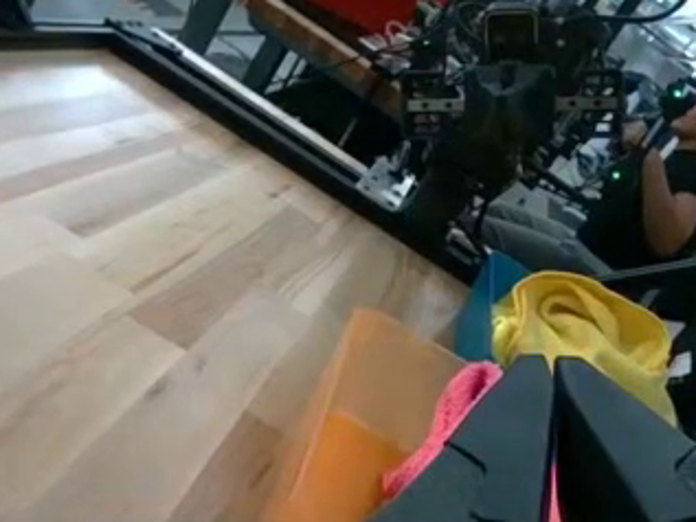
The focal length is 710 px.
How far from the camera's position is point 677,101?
1.82 meters

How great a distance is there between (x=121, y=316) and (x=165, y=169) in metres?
0.22

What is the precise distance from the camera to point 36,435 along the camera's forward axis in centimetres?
31.5

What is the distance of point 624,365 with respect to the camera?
0.49 metres

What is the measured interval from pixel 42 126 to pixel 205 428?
293mm

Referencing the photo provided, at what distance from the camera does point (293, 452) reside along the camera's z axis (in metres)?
0.38

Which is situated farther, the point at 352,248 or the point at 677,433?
the point at 352,248

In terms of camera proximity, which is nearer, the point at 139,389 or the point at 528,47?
the point at 139,389

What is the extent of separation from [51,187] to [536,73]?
349mm

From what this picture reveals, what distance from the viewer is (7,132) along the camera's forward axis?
52.0cm

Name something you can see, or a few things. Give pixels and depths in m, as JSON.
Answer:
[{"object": "person", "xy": [686, 154], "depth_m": 1.784}]

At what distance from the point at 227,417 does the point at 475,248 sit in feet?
1.52

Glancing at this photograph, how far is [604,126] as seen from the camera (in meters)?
0.60

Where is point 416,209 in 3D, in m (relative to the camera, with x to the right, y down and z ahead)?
(0.075, -0.055, 0.764)

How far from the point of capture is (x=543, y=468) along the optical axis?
67 mm

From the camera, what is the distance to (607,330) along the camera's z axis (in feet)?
1.72

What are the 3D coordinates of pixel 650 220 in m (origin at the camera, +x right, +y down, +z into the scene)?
(0.803, -0.109, 1.784)

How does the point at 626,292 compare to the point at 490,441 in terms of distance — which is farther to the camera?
the point at 626,292
